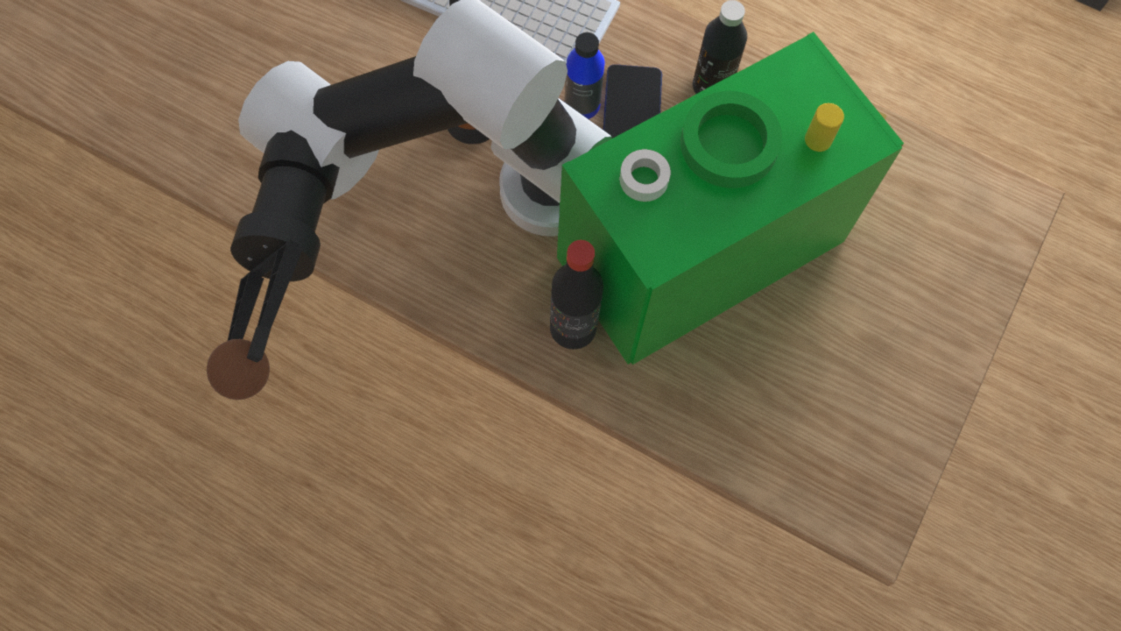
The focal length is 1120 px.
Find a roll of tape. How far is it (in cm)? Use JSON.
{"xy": [647, 161], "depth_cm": 122.1}
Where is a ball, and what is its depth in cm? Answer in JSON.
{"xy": [236, 371], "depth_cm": 101.7}
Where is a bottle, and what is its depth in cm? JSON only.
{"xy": [584, 75], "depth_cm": 144.0}
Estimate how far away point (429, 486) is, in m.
2.077
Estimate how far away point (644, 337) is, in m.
1.329
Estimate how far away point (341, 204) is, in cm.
148.2
